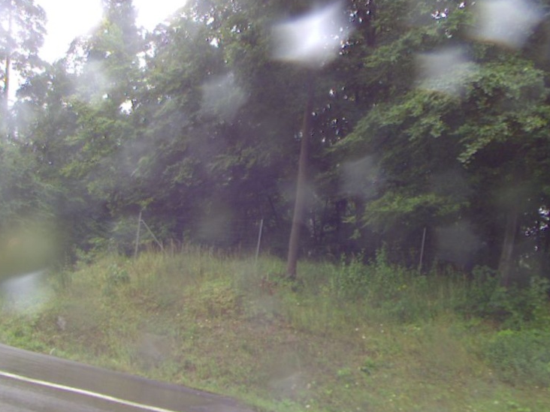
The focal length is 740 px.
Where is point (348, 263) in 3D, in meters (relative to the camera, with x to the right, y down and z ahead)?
(2.28, 1.78, 23.65)

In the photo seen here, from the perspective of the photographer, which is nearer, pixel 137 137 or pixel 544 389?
pixel 544 389

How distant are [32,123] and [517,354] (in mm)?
54258

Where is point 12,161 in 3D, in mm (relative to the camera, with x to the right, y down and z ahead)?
(-17900, -2897, 50048)

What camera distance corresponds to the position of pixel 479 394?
509 inches

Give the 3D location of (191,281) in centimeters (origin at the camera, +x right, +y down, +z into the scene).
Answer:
(-231, 203, 2035)

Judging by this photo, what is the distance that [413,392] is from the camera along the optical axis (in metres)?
12.9

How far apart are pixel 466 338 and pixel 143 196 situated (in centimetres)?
1462

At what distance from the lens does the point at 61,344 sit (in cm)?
1669

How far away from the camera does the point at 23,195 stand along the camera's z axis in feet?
167

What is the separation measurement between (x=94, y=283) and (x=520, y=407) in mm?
12174

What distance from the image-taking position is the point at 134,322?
17058mm

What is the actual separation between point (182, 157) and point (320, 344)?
14.2 m

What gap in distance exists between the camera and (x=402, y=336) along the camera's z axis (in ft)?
49.9

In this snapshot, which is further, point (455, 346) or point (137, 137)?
point (137, 137)

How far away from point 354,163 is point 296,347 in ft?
24.0

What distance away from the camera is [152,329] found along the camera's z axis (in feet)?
54.0

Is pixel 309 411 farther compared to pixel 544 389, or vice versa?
pixel 544 389

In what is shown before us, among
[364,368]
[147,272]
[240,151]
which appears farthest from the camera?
[240,151]

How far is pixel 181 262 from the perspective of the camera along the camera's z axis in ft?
70.7

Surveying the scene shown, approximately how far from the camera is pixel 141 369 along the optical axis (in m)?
14.9

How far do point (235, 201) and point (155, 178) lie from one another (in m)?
3.24

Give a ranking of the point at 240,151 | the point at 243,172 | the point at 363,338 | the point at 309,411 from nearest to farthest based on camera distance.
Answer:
the point at 309,411 < the point at 363,338 < the point at 240,151 < the point at 243,172
